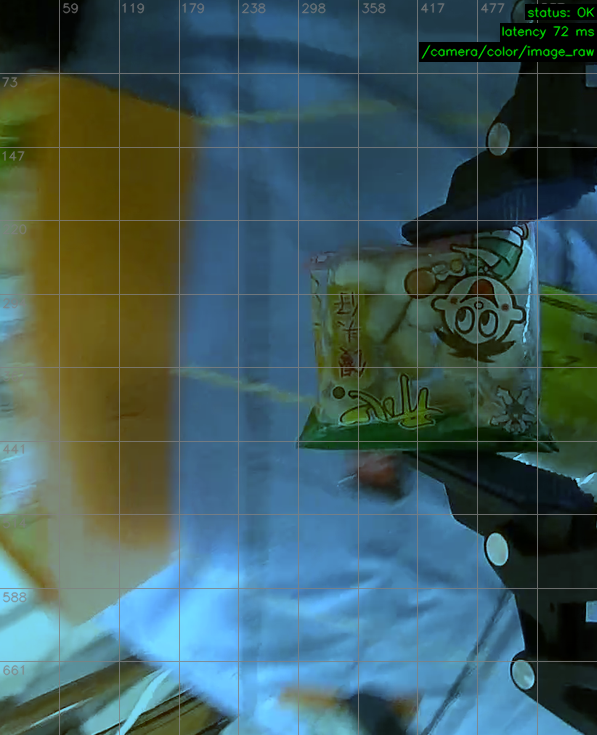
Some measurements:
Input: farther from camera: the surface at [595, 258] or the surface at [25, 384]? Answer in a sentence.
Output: The surface at [25, 384] is farther.
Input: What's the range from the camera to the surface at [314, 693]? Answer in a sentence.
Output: It's roughly 304mm from the lens.
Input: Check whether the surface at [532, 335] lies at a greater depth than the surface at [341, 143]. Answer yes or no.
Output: No.
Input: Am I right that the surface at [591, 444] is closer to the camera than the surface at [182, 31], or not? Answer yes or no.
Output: Yes.
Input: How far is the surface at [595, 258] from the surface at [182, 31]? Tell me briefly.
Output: Approximately 285mm.
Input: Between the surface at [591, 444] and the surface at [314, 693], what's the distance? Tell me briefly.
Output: Estimated: 297mm.
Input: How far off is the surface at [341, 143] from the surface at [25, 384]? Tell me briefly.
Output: roughly 197mm
